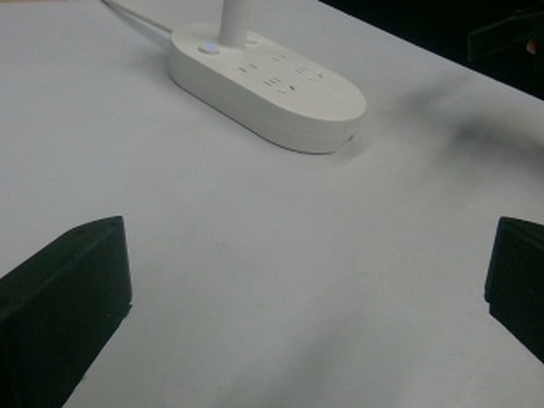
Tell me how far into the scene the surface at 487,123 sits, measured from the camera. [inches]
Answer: I'd estimate 15.8 inches.
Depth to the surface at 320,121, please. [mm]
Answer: The camera is 256 millimetres from the surface at 320,121.
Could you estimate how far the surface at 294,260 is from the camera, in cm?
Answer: 20.2 centimetres or so.
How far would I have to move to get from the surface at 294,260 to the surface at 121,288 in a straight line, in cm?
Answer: Approximately 12.9 centimetres.
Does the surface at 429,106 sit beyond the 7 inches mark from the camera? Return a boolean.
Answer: True
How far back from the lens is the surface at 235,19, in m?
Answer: Roughly 0.292 metres.
